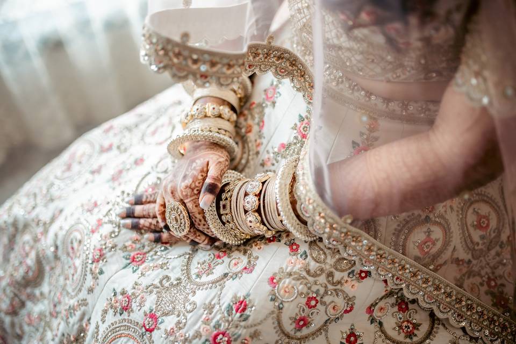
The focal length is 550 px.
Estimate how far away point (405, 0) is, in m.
0.371
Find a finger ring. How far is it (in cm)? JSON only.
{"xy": [177, 219], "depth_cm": 54.6}
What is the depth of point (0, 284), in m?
0.679
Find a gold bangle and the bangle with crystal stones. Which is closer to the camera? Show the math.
Gold bangle: at (285, 201), depth ≈ 47.3 cm
Bangle with crystal stones: at (214, 216), depth ≈ 53.3 cm
Compare the depths: 47.3 < 53.3
Closer: gold bangle
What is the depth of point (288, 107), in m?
0.566
